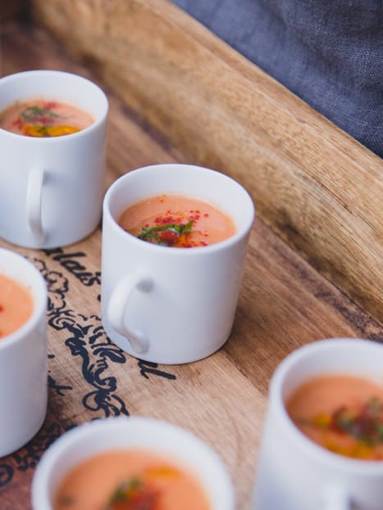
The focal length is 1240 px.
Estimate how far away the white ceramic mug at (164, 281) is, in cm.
51.4
